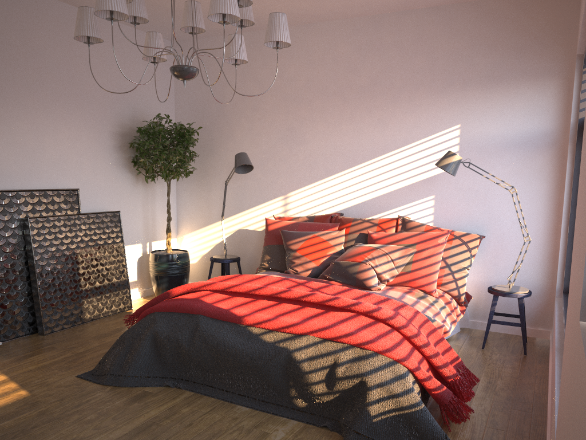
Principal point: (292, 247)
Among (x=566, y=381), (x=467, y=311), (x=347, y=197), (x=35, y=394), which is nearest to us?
(x=566, y=381)

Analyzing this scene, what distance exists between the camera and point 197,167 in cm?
597

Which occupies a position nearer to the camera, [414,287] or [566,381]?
[566,381]

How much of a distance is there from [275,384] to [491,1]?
3.68 m

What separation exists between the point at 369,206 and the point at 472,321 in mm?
1457

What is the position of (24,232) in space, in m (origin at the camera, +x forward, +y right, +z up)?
(4.29, -2.27, 0.13)

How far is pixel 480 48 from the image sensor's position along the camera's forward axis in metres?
4.43

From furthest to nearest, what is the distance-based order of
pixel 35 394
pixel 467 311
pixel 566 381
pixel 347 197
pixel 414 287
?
pixel 347 197, pixel 467 311, pixel 414 287, pixel 35 394, pixel 566 381

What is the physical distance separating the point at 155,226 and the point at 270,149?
1628mm

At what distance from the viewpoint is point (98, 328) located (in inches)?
180

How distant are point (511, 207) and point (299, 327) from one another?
2.51 meters

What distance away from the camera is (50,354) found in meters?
3.89

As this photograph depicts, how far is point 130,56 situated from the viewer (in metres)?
5.35

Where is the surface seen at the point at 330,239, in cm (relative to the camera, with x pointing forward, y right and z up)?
(462, 34, 8)

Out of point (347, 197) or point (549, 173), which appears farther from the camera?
point (347, 197)

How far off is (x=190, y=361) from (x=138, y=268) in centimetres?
268

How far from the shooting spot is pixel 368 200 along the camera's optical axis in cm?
505

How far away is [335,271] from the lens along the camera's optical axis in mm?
4172

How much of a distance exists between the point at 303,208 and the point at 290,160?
531 mm

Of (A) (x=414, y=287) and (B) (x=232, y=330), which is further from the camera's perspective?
(A) (x=414, y=287)

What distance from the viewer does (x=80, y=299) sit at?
469 cm

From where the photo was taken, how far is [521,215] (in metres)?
4.43

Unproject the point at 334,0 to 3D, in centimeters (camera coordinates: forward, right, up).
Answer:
(445, 36, 217)
